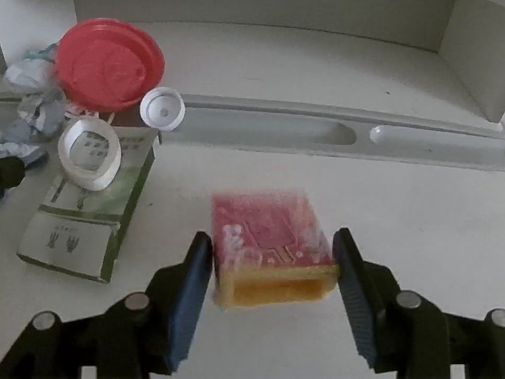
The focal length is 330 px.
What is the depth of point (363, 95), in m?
0.275
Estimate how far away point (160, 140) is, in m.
0.216
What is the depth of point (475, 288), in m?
0.151
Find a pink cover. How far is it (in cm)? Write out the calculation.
Position in the image: (258, 230)
Endpoints: (213, 233), (319, 228)
Size in the image = sqrt((319 - 213)**2 + (233 - 228)**2) = 106 px
Actual size ~ 4.1 cm
Depth = focal length * actual size / size in the image = 330 * 4.1 / 106 = 12.8 cm
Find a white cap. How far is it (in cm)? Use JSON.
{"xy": [161, 106], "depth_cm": 22.8}
